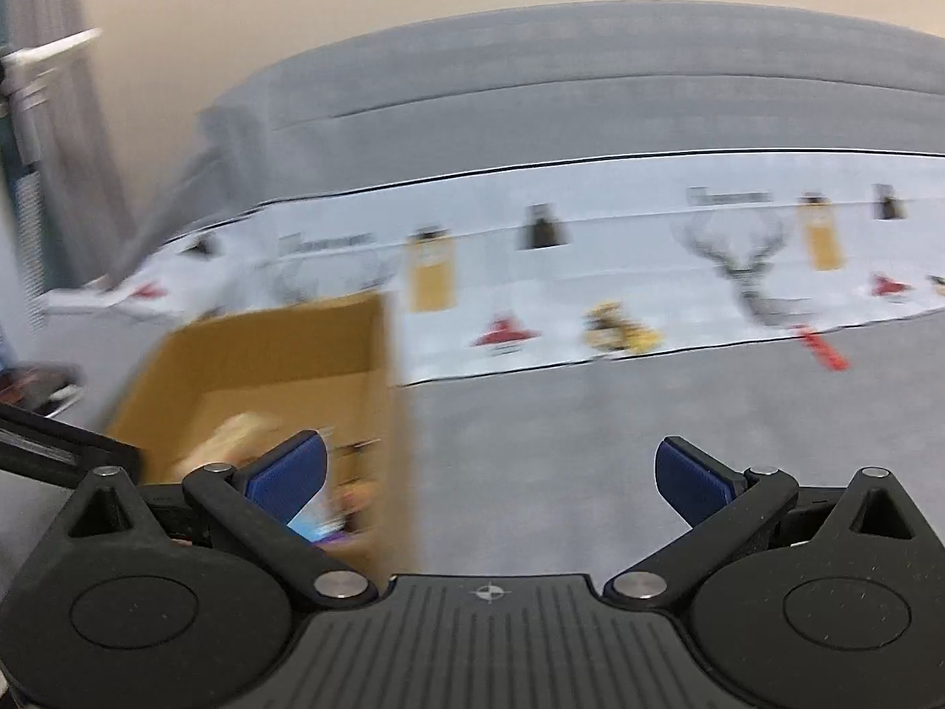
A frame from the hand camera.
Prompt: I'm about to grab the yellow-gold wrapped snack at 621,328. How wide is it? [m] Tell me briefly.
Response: About 0.088 m, judging by the image.

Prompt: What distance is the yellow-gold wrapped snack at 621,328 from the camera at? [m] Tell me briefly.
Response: Depth: 0.663 m.

